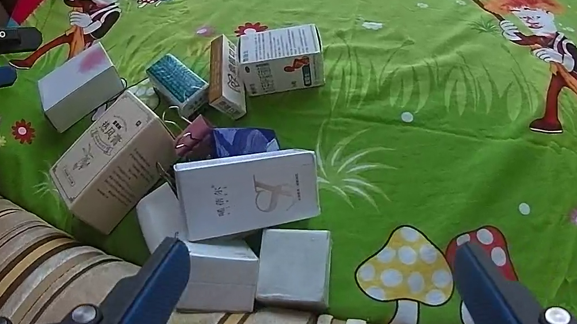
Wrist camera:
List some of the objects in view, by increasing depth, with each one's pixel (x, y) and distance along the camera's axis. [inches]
1. white box: [224, 273]; 6.9 in
2. white box: [294, 264]; 7.5 in
3. white box: [230, 195]; 7.7 in
4. beige box: [104, 174]; 8.4 in
5. blue plastic package: [229, 141]; 9.6 in
6. beige box: [226, 91]; 10.8 in
7. white box: [271, 61]; 10.9 in
8. teal box: [183, 89]; 11.1 in
9. white box: [88, 80]; 11.4 in

